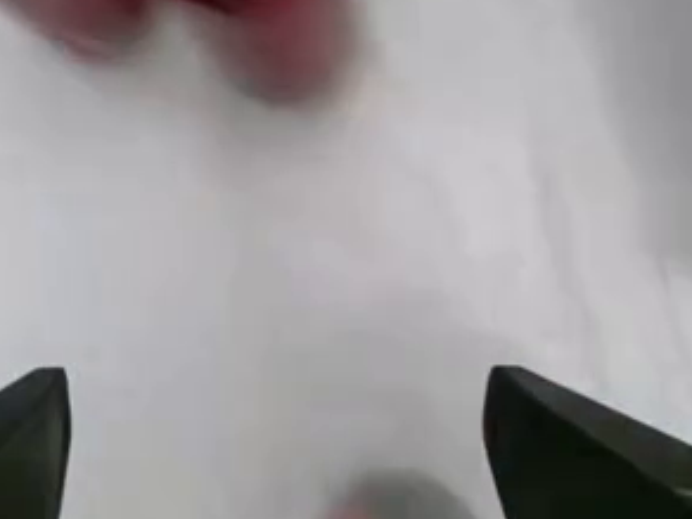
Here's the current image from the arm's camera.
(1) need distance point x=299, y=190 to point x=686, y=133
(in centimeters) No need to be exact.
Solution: 15 centimeters
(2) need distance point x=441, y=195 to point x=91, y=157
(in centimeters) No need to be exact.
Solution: 16 centimeters
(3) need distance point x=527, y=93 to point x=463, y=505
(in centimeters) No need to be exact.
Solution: 17 centimeters
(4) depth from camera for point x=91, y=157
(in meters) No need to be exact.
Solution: 0.35 meters
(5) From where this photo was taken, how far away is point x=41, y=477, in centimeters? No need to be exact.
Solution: 8 centimeters
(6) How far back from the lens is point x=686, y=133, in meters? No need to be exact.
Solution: 0.33 meters
